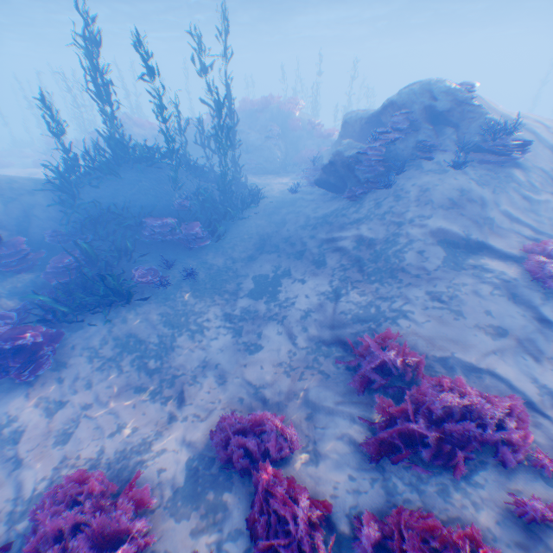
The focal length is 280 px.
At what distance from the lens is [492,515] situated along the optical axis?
11.2 ft

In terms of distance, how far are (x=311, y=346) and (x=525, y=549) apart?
4396 mm

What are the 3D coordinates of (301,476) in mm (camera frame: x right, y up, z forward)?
(402, -3267, 4516)

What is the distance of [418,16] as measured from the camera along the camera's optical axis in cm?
3494

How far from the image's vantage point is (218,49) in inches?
2104

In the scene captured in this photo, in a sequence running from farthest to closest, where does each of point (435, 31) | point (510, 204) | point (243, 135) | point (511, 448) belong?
point (435, 31), point (243, 135), point (510, 204), point (511, 448)

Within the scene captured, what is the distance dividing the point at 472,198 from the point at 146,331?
10373mm

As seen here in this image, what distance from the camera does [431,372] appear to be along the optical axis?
18.0ft

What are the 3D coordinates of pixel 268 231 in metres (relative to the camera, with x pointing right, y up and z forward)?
(-0.32, 1.78, 10.85)

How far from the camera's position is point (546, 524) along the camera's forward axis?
3.24m

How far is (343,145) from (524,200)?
243 inches

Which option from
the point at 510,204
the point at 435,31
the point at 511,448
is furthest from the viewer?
the point at 435,31

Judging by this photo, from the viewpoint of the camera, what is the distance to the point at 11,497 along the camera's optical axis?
5062 millimetres

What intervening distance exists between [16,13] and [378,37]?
1945 inches

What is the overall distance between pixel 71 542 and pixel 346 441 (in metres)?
4.29

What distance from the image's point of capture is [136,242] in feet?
33.5

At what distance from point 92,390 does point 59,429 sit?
38.6 inches

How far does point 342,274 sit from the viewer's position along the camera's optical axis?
812 centimetres

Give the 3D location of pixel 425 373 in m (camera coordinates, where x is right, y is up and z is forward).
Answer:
(2.97, -1.93, 5.50)

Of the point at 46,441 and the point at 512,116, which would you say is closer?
the point at 46,441

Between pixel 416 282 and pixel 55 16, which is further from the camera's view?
pixel 55 16

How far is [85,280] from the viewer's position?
847cm

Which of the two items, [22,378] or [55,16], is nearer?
[22,378]
